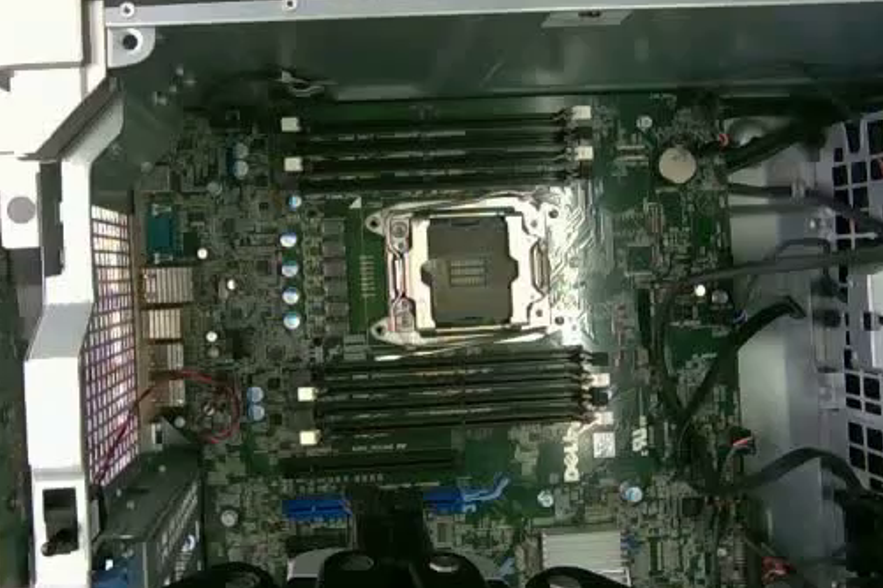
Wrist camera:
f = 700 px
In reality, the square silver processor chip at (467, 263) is 3.3 in wide.
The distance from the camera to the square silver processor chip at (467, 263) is 14.2 in.
